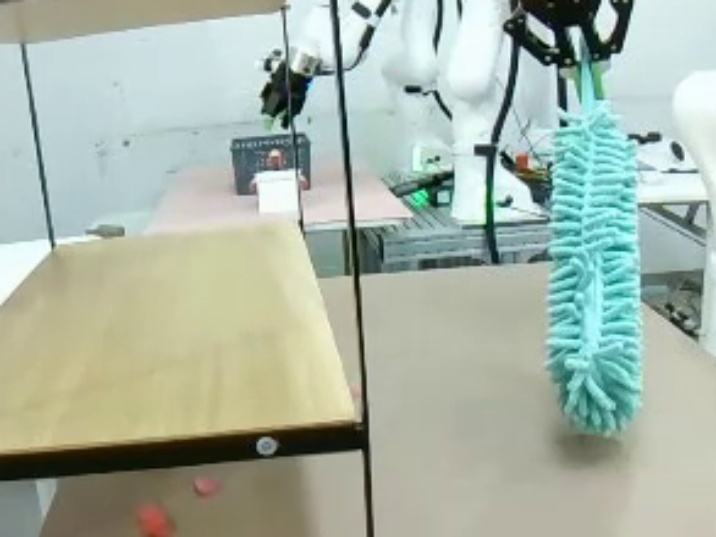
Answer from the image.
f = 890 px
From the camera's point of view, is the spot at (37, 81) or the spot at (348, 421) farther away?
the spot at (37, 81)
Could you figure out which of the spot at (265, 347) and the spot at (62, 403) is farther away?
the spot at (265, 347)
Distance of the spot at (62, 403) relative to the spot at (709, 137)?
88.0 centimeters
